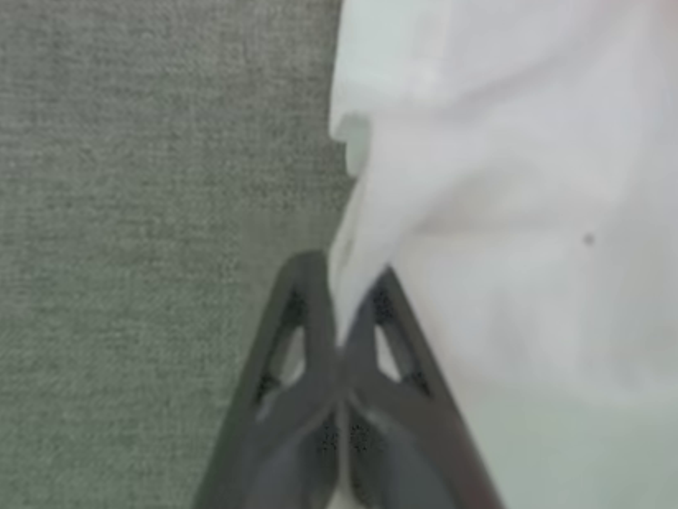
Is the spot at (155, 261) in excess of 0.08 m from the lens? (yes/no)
yes
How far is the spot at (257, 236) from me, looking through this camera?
Somewhere near 0.134 m.
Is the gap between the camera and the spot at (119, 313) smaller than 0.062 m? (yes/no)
no
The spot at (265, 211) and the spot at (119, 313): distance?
About 0.029 m.
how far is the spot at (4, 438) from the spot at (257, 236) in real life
0.051 m
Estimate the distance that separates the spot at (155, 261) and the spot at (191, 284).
Just about 0.007 m.
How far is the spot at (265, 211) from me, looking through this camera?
0.134 m or so.
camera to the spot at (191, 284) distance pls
It's about 0.134 m away.
